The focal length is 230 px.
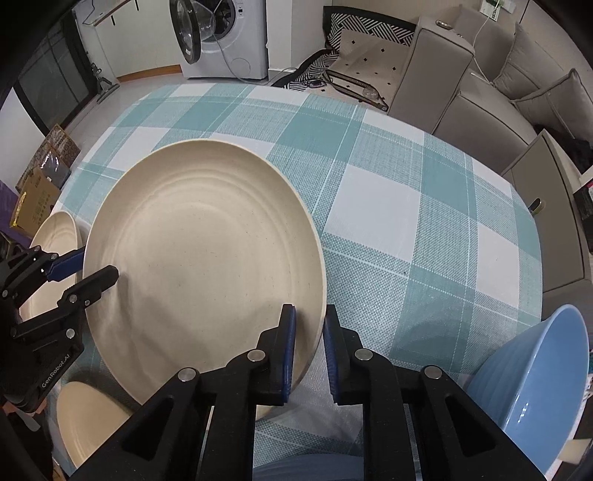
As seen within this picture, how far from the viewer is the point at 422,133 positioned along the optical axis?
0.22 meters

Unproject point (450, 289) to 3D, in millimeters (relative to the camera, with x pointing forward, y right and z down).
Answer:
(166, 124, 28)

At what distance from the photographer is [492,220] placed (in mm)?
191

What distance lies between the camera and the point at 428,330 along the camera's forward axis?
0.15m

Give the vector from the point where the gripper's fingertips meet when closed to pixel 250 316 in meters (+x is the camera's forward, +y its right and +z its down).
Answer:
(0.007, -0.036, 0.001)

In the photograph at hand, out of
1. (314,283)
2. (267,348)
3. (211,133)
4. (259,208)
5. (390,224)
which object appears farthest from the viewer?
(211,133)

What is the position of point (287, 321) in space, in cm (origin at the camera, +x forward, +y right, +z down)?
(10.0, -0.9, 3.0)

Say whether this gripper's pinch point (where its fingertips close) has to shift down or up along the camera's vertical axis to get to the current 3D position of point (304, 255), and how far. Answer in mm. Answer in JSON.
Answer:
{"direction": "up", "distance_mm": 37}

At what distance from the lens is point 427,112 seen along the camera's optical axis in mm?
603

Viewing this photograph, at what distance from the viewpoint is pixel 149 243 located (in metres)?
0.15

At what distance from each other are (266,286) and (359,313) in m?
0.07

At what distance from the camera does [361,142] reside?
0.21 m

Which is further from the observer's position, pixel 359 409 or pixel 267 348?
pixel 359 409

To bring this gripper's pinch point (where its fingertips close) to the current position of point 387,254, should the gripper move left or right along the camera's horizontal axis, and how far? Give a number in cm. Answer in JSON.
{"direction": "right", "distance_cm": 6.3}

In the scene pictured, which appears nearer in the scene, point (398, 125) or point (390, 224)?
point (390, 224)

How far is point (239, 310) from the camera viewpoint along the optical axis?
13.7 cm

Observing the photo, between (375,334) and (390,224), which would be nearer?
(375,334)

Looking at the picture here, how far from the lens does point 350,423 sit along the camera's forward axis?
5.15 inches

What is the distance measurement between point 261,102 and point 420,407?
311 mm

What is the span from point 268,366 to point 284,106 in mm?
267

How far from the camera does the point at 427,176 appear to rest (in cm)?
20.2

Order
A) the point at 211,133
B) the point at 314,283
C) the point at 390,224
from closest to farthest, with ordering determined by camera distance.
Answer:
1. the point at 314,283
2. the point at 390,224
3. the point at 211,133

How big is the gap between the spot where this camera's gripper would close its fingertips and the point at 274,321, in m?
0.02

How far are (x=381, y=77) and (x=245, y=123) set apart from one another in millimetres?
1343

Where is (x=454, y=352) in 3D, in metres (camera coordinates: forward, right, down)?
(0.148, 0.124, 0.081)

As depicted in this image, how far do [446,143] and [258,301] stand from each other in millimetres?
283
